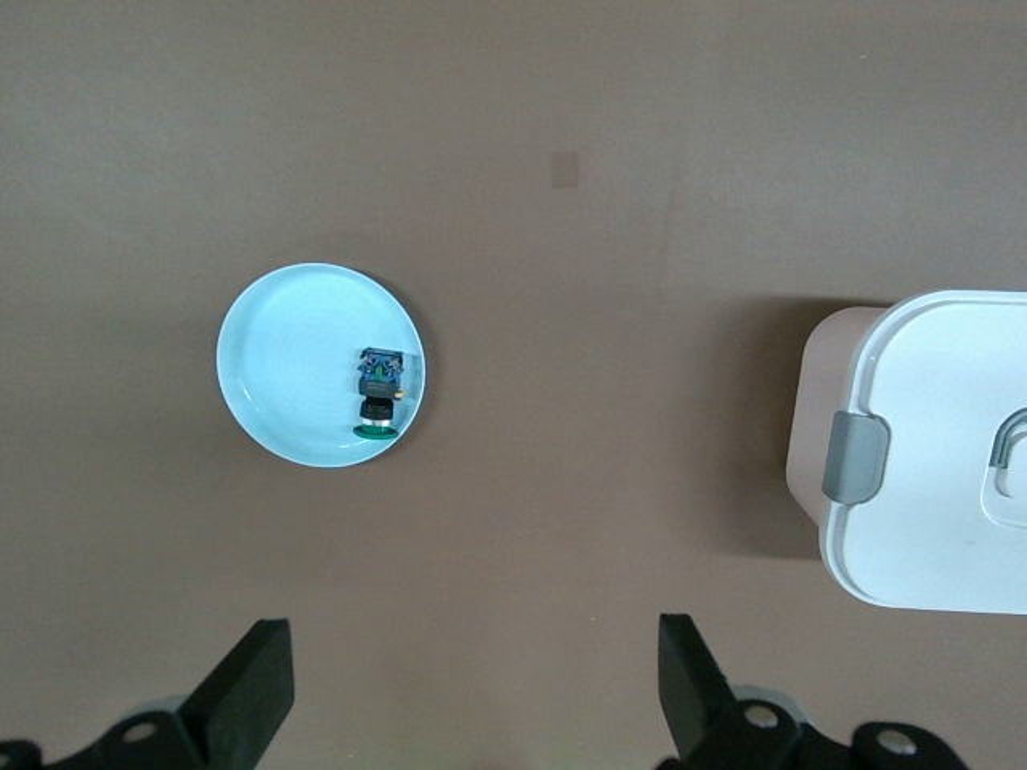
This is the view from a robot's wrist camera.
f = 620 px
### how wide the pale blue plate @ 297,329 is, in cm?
roughly 18.5cm

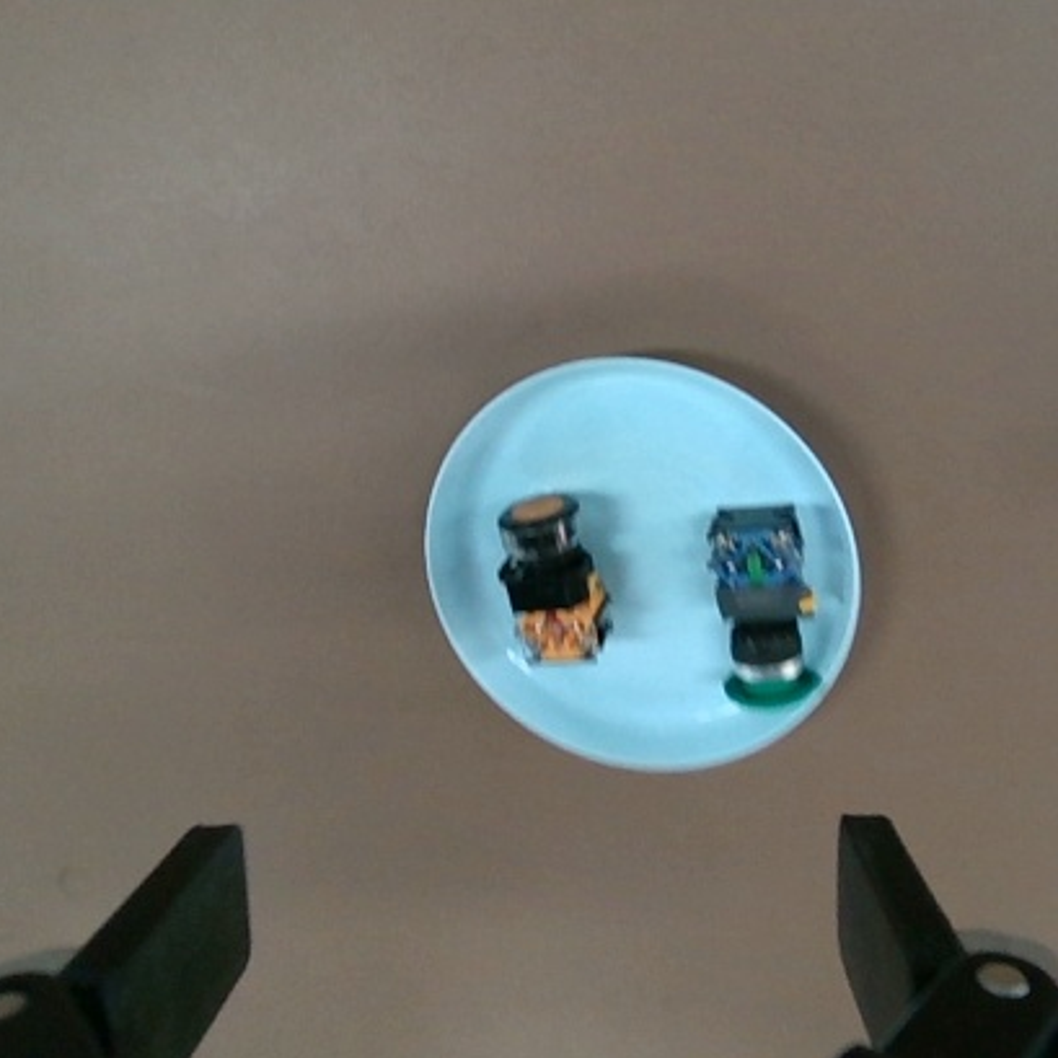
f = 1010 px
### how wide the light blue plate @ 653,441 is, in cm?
roughly 18.6cm

